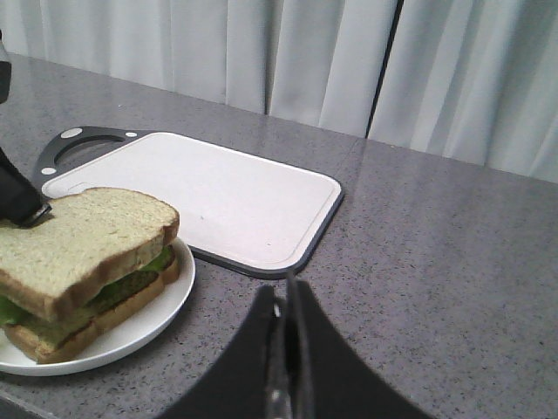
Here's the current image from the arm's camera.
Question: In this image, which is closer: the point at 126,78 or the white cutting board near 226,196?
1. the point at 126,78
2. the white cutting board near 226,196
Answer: 2

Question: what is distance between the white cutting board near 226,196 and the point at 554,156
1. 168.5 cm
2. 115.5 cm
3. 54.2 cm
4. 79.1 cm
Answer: 3

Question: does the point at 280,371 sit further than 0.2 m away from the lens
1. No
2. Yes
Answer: 1

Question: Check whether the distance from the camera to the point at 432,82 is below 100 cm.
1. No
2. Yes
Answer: 2

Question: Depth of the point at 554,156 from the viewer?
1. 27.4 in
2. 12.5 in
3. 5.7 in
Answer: 1

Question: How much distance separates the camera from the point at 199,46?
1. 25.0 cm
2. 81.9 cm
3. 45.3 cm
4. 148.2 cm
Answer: 2

